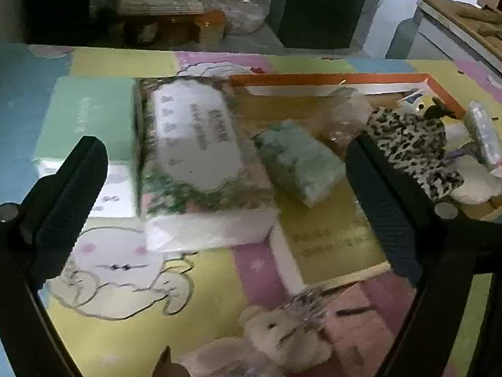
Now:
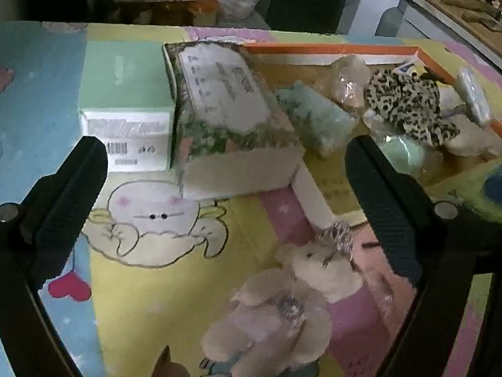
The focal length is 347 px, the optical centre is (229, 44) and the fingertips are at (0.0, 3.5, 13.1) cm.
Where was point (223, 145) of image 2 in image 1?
[184, 206]
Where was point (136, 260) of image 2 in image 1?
[93, 310]
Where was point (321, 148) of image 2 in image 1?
[305, 199]
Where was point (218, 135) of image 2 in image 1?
[180, 193]
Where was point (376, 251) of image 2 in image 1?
[350, 319]
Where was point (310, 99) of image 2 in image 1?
[297, 143]
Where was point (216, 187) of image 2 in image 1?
[181, 242]
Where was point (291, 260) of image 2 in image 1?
[250, 331]
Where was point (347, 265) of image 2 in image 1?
[314, 336]
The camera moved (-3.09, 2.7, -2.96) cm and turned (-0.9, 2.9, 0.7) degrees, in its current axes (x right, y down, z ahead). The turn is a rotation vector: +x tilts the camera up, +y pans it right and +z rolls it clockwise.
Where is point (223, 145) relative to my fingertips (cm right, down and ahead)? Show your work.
In image 1: (184, 206)
Lens distortion: too large to triangulate
Depth by eye ~ 21.6 cm
Right of the camera ~ -0.3 cm
Down from the camera ~ 6.5 cm
From the fingertips = (right, down, depth) - fingertips = (-0.3, 6.5, 21.6) - (0.0, 3.5, 13.1) = (-0.3, 3.0, 8.5) cm
Between the fingers? no
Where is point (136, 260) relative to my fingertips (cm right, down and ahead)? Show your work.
In image 1: (93, 310)
Lens distortion: too large to triangulate
Depth by eye ~ 18.4 cm
Right of the camera ~ -5.9 cm
Down from the camera ~ 13.7 cm
From the fingertips = (right, down, depth) - fingertips = (-5.9, 13.7, 18.4) - (0.0, 3.5, 13.1) = (-5.9, 10.2, 5.3) cm
Between the fingers? no
